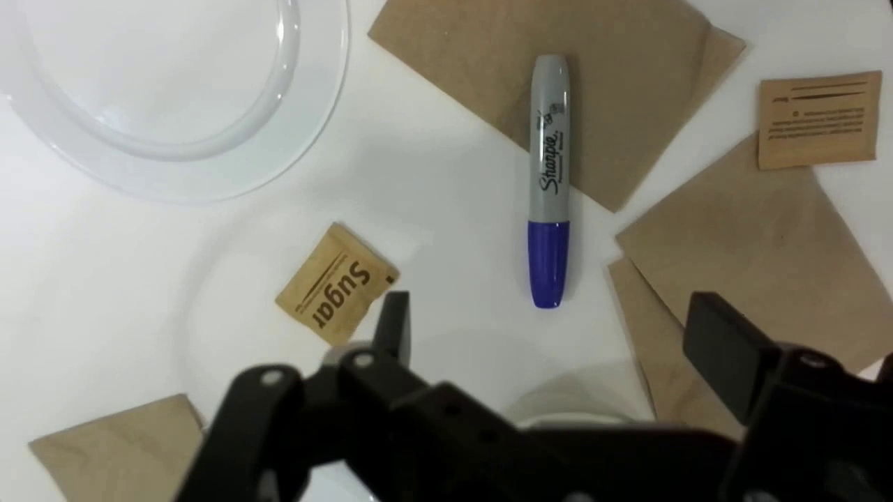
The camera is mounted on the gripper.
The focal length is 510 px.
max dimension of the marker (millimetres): 137
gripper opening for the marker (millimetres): 21
